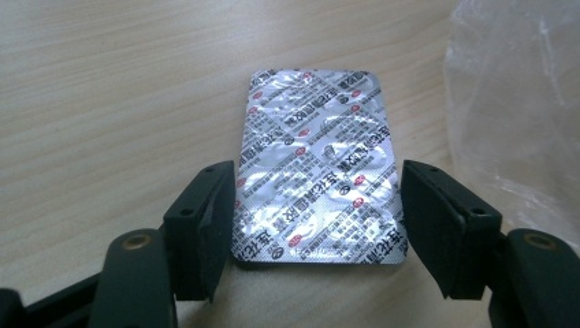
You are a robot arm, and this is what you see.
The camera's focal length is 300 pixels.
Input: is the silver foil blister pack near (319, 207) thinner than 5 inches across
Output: Yes.
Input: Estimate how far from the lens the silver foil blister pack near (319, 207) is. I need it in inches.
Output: ~3.6 inches.
